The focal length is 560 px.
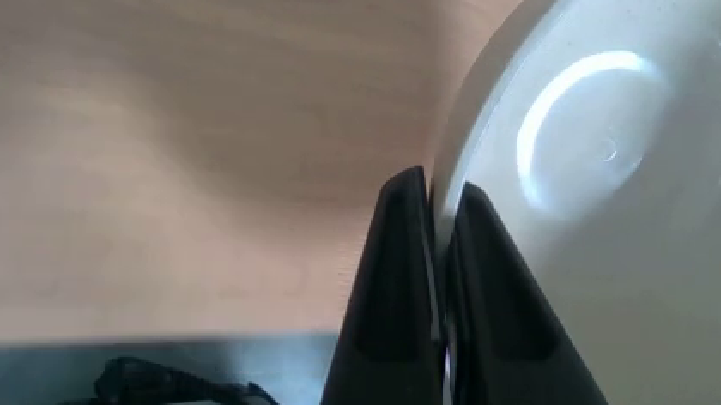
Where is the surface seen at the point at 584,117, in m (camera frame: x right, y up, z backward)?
(0.065, 0.025, -0.161)

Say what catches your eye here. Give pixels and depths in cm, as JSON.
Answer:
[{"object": "large cream bowl", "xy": [702, 196], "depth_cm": 17.3}]

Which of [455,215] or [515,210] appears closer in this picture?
[455,215]

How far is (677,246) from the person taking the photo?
0.175 m

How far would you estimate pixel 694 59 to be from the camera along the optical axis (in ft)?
0.516

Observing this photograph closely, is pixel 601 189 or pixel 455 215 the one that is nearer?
pixel 455 215

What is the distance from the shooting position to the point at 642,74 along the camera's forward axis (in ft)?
0.522

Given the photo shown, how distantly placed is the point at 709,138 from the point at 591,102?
0.142ft

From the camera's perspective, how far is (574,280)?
0.172m

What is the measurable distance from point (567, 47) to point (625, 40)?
0.019 metres

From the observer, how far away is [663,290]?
0.575 feet

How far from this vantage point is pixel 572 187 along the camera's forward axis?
0.556 feet

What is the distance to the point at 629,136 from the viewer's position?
0.549ft

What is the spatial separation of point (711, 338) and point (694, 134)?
0.065m

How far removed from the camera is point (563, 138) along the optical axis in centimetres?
16.2

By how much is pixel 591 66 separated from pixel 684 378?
0.326 feet

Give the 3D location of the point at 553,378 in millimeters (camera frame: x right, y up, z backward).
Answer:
(26, -24, -74)

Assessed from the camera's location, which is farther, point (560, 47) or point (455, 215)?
point (560, 47)
